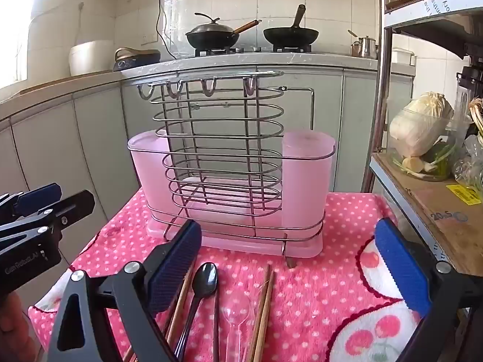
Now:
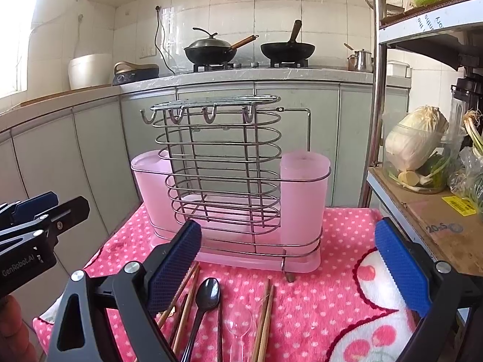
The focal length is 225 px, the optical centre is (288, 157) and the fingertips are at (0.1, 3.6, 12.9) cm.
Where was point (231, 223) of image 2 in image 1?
[231, 206]
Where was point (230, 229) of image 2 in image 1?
[229, 211]
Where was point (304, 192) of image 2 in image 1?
[307, 171]
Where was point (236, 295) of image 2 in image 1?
[234, 281]
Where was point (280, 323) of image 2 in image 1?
[280, 311]
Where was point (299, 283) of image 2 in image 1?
[300, 269]
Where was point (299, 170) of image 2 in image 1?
[302, 148]
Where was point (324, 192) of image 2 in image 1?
[327, 172]
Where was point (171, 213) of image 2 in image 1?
[168, 195]
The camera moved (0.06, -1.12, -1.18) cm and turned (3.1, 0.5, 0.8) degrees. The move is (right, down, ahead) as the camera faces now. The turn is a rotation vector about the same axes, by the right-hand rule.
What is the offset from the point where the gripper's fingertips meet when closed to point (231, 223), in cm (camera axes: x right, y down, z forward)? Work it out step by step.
In image 1: (231, 206)
Lens distortion: small
Without the rotation = (231, 206) rotated by (-3.1, -0.5, -0.8) degrees = (229, 220)
Shift in y = 220 - 223 = -3 px, too small to triangulate
Depth ~ 33.7 cm
Right of the camera ~ -9.0 cm
Down from the camera ~ 10.5 cm
Offset = (right, down, depth) - fingertips = (-9.0, 10.5, 33.7) - (0.1, 3.6, 12.9) = (-9.1, 6.9, 20.8) cm
Between the fingers? no
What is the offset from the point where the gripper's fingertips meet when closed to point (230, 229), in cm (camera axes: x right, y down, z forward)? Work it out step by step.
In image 1: (229, 211)
Lens distortion: small
Without the rotation = (229, 211) rotated by (-3.1, -0.5, -0.8) degrees = (227, 225)
Shift in y = 225 - 229 = -4 px, too small to triangulate
Depth ~ 33.5 cm
Right of the camera ~ -9.3 cm
Down from the camera ~ 11.5 cm
Offset = (right, down, depth) - fingertips = (-9.3, 11.5, 33.5) - (0.1, 3.6, 12.9) = (-9.4, 7.9, 20.6) cm
Between the fingers? no
